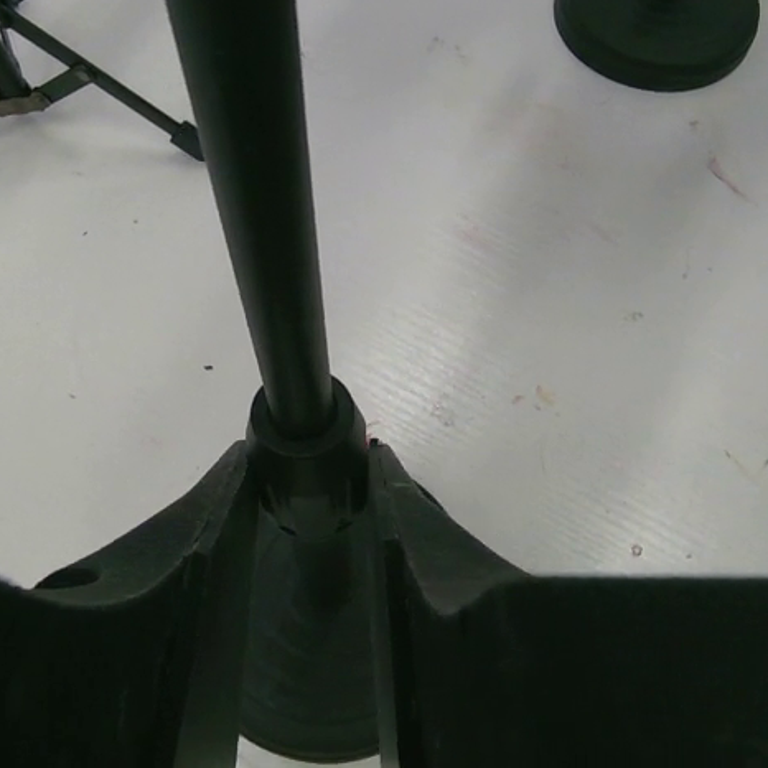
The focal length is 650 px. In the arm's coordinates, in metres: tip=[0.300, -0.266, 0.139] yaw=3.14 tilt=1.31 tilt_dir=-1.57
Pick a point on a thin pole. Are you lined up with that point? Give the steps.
Thin pole: pixel (233, 22)
Spot straight below the gripper: (314, 461)
Error right in the picture ≈ -0.001 m
Error up in the picture ≈ 0.011 m
Picture right, in the arm's axes = (cos(yaw), sin(yaw)) = (cos(3.14), sin(3.14)) = (-1.000, 0.002)
Picture up, in the arm's axes = (-sin(yaw), cos(yaw)) = (-0.002, -1.000)
Move = error right · picture right + error up · picture up = -0.001 · (-1.000, 0.002) + 0.011 · (-0.002, -1.000) = (0.001, -0.011) m
Target = tip + move = (0.300, -0.266) + (0.001, -0.011) = (0.301, -0.277) m
Length of the move = √(0.001² + (-0.011)²) = 0.011 m
Lined up (within 0.02 m)? 0.011 < 0.02, so yes
